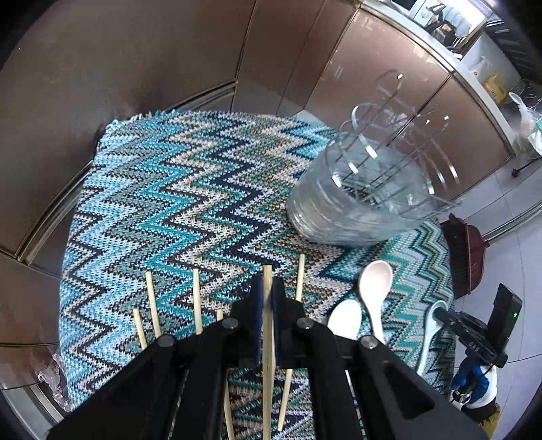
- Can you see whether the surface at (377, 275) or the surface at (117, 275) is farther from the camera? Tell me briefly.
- Farther: the surface at (377, 275)
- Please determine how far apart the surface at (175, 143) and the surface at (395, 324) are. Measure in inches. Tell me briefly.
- About 14.5 inches.
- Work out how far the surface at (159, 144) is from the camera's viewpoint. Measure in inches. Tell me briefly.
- Somewhere near 8.8 inches.
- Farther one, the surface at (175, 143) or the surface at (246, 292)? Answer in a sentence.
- The more distant is the surface at (175, 143).
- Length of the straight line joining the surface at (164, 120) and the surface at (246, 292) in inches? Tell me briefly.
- Approximately 9.8 inches.
